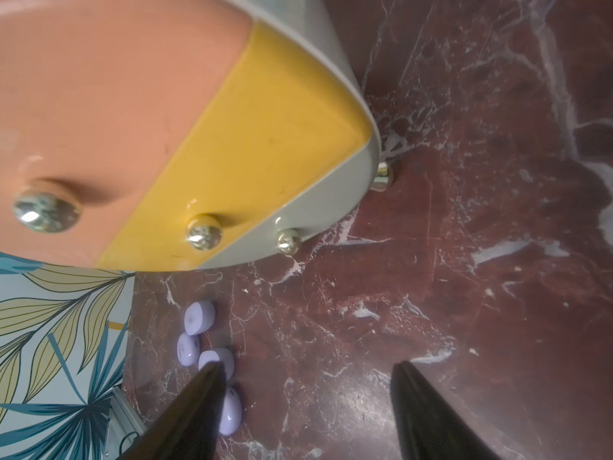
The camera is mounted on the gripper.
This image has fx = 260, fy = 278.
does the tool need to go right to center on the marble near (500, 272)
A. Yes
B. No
A.
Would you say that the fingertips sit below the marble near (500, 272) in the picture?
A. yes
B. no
A.
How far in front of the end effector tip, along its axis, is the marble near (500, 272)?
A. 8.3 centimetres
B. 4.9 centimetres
A.
